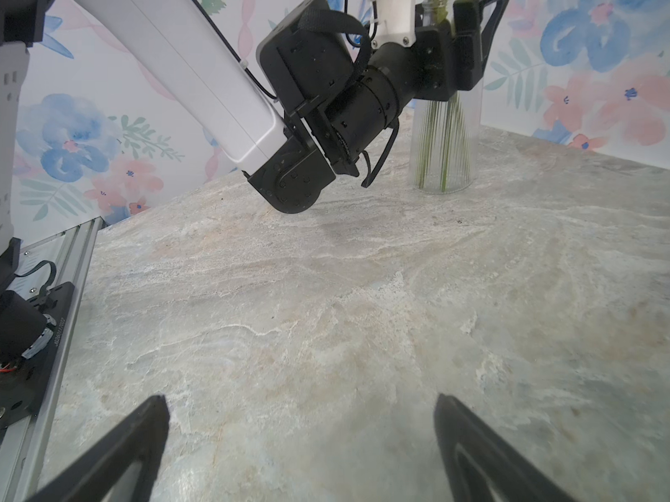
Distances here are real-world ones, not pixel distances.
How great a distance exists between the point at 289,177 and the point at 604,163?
1.334 feet

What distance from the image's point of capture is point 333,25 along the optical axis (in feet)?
0.697

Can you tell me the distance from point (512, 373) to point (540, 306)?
0.231 feet

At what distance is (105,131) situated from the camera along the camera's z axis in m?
0.479

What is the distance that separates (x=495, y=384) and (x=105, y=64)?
26.67 inches

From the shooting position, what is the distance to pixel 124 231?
47.9 centimetres

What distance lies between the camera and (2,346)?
10.52 inches

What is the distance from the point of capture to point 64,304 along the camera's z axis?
349mm

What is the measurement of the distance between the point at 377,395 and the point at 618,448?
142 mm

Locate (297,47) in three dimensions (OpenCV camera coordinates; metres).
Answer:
(-0.030, -0.146, 0.213)

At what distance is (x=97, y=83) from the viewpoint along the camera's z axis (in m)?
0.441

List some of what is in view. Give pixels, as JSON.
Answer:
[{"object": "clear ribbed glass jar", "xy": [443, 143]}]

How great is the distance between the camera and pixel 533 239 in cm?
32.5

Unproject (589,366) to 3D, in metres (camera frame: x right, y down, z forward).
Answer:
(0.182, 0.079, 0.229)

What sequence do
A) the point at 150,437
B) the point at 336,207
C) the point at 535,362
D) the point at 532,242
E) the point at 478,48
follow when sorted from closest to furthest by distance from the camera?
1. the point at 150,437
2. the point at 535,362
3. the point at 478,48
4. the point at 532,242
5. the point at 336,207

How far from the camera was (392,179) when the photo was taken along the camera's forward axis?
17.99 inches

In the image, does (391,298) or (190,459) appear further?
(391,298)

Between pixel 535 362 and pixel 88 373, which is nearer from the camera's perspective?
pixel 535 362
